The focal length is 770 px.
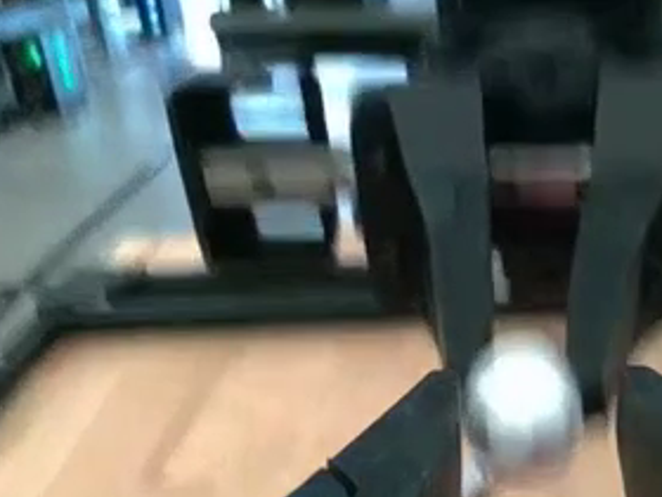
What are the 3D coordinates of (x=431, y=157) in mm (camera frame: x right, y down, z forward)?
(21, -18, 153)

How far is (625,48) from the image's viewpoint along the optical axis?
16.8cm

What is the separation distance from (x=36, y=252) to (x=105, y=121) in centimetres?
188.7

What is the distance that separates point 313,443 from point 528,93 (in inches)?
12.16

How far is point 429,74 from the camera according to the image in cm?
16.4

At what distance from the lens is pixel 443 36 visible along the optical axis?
0.613ft

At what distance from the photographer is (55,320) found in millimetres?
582

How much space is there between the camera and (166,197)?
3.499m

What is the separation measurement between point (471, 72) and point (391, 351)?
1.214 feet

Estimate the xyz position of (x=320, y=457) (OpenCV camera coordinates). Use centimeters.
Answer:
(-0.4, 11.6, 42.9)

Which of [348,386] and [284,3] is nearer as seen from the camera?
[348,386]

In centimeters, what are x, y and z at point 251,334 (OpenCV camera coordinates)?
(-5.3, 6.1, 55.9)

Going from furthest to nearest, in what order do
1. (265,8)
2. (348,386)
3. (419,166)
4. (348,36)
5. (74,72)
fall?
1. (74,72)
2. (265,8)
3. (348,36)
4. (348,386)
5. (419,166)

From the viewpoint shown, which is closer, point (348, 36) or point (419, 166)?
point (419, 166)

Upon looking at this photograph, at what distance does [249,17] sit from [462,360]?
3.187 feet

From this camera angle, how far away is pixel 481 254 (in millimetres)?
131

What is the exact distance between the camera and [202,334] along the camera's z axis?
1.865 feet

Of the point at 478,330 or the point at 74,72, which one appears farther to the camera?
the point at 74,72

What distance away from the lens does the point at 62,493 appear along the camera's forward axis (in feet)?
1.422

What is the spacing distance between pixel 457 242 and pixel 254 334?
43.6 cm

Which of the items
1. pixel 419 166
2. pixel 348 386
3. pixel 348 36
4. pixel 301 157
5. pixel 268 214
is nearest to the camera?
pixel 419 166

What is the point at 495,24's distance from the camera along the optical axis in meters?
0.183

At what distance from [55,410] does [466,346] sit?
0.442m
